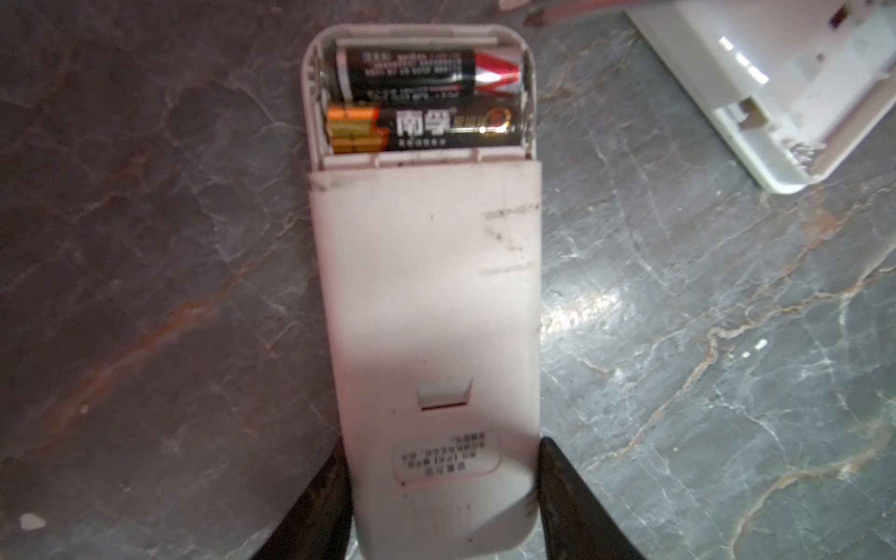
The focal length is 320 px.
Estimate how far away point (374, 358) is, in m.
0.075
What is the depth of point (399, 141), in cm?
7.1
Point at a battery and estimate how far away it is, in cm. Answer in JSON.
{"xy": [390, 76], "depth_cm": 6.8}
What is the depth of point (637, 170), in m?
0.091
